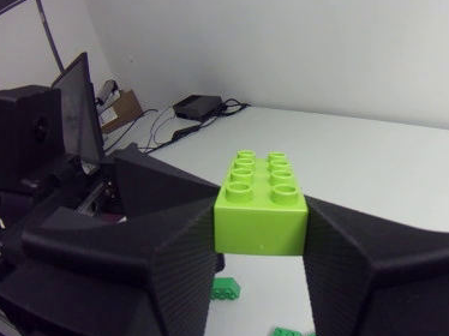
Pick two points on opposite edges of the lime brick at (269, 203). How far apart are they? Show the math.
Actual size ≈ 3.0 cm
Edge pixels: (215, 201), (307, 205)
Size in the image = √((307 − 215)² + (205 − 201)²) = 92 px
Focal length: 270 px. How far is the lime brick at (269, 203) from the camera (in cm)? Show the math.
Distance = focal length × actual size ÷ size in the image = 270 × 3.0 ÷ 92 = 8.8 cm
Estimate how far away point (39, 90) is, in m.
0.110
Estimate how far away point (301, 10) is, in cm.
65.4
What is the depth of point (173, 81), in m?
1.421
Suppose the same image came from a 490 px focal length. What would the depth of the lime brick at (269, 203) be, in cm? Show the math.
Distance = focal length × actual size ÷ size in the image = 490 × 3.0 ÷ 92 = 16.0 cm
